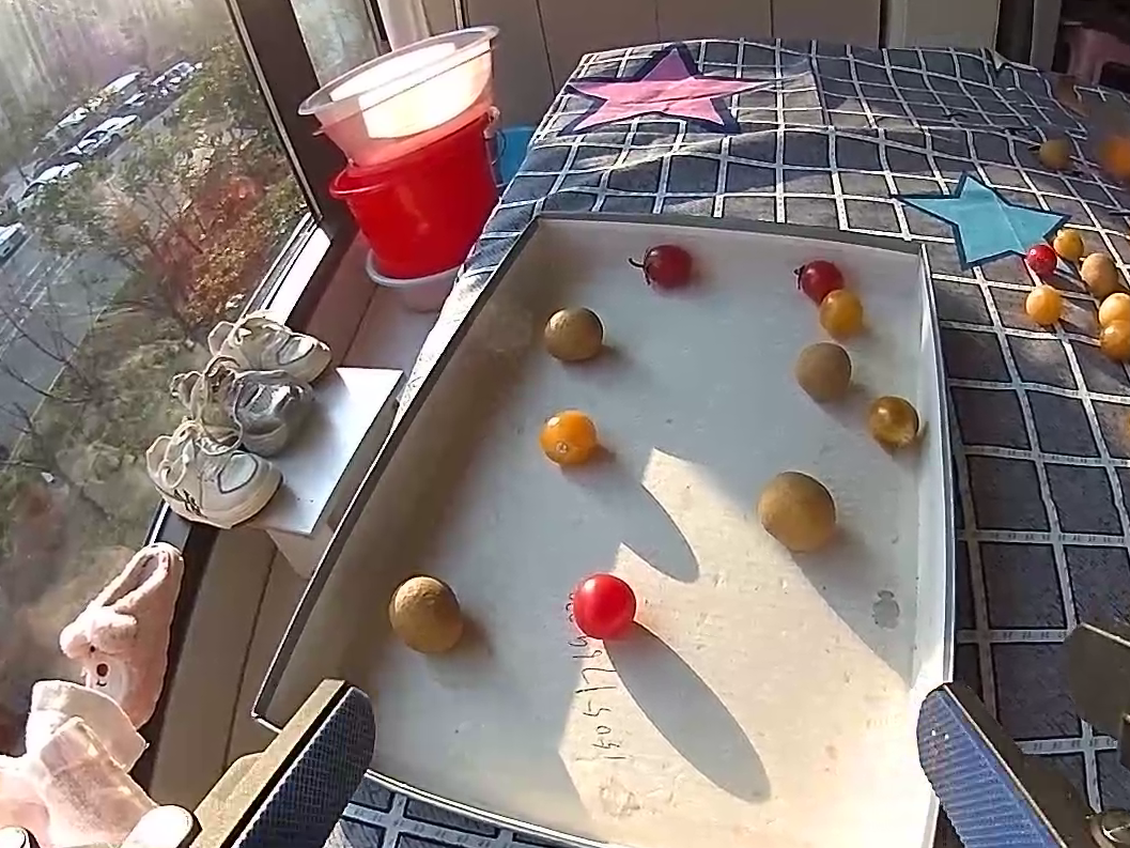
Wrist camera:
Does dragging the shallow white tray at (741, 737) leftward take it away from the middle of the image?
no
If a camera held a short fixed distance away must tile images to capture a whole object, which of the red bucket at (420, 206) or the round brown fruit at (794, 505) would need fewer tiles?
the round brown fruit
